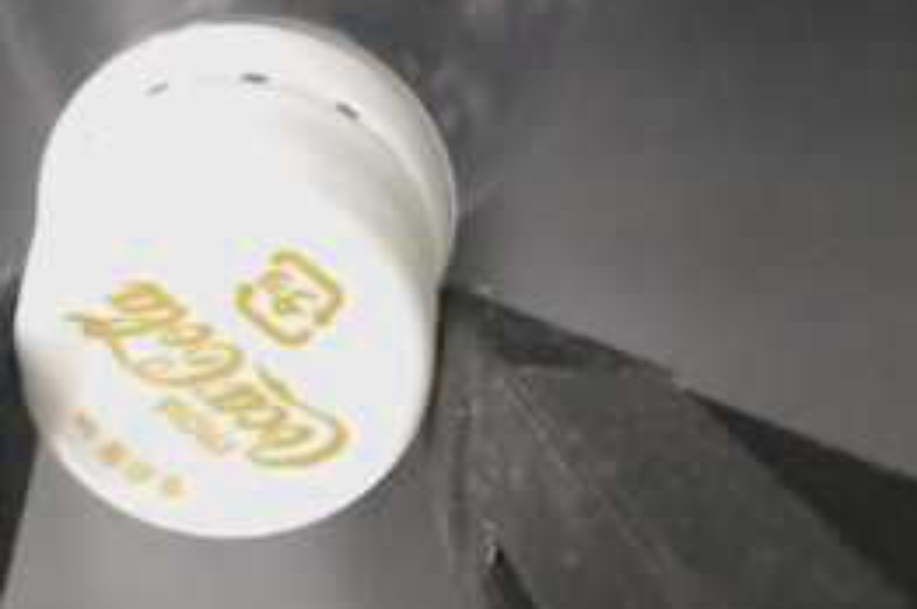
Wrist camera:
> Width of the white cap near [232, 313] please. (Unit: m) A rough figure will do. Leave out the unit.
0.03
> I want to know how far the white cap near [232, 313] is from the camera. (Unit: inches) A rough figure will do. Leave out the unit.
6
